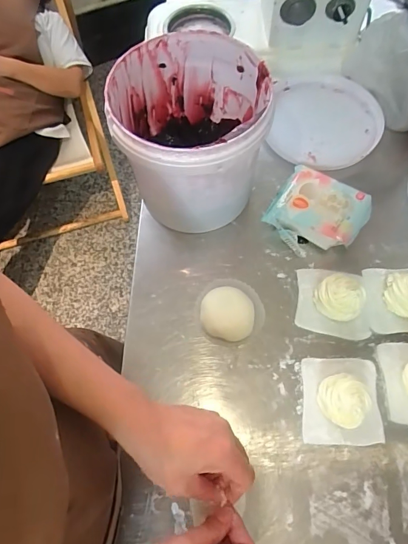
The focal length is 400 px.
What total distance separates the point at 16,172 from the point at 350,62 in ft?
3.33

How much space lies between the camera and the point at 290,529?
1.452 ft

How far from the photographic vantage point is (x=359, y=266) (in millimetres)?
581

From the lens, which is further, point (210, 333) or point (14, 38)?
point (14, 38)

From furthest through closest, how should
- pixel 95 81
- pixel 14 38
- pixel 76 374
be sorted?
pixel 95 81, pixel 14 38, pixel 76 374

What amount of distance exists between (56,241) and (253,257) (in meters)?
1.16

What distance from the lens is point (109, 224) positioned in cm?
157.4

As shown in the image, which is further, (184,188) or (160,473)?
(184,188)

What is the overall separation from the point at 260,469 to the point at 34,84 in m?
1.34

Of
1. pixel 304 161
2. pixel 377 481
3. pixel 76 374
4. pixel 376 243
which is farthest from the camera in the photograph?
pixel 304 161

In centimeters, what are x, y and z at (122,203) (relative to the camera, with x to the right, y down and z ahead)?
(-32.8, -27.7, 159.0)

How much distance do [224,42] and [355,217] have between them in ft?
0.97

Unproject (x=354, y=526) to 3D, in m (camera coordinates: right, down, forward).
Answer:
(0.169, 0.285, 0.443)

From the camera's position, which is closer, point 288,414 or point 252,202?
point 288,414

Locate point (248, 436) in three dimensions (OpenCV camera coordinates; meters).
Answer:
(0.054, 0.201, 0.483)

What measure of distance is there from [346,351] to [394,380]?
6.6cm

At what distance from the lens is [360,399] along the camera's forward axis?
454 millimetres

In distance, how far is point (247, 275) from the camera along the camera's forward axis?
0.57 m

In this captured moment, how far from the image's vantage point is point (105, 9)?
1.97 m

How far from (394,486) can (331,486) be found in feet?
0.24

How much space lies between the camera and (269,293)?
0.56 m

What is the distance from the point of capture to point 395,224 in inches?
24.24

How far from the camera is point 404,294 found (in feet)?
1.67
